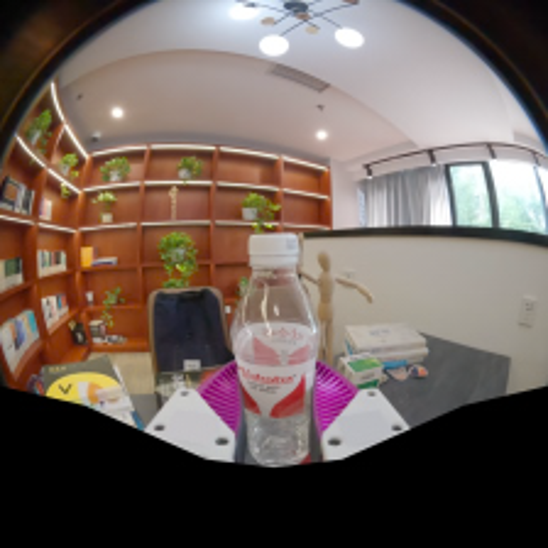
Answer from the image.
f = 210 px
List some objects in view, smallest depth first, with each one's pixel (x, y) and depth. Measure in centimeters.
green and white box: [363, 370]; 38.9 cm
wooden mannequin figure: [326, 282]; 42.2 cm
green potted plant: [116, 170]; 155.2 cm
green potted plant: [106, 199]; 158.4 cm
green potted plant: [111, 297]; 175.8 cm
green potted plant: [189, 167]; 194.4 cm
green potted plant: [177, 253]; 195.9 cm
grey curtain: [412, 196]; 228.5 cm
green potted plant: [258, 209]; 230.1 cm

